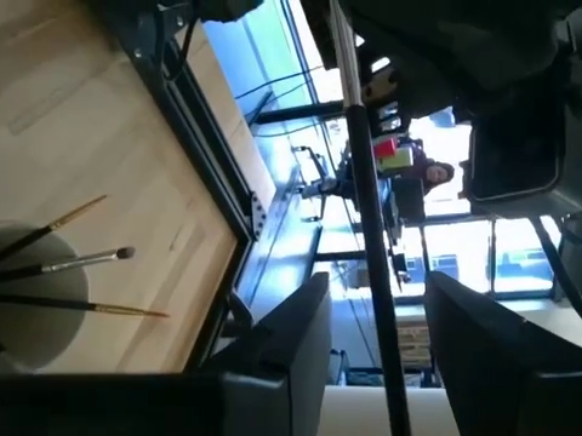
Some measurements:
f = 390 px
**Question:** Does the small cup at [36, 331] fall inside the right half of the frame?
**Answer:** no

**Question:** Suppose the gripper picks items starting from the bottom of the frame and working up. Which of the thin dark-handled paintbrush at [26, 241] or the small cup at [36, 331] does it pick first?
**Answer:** the small cup

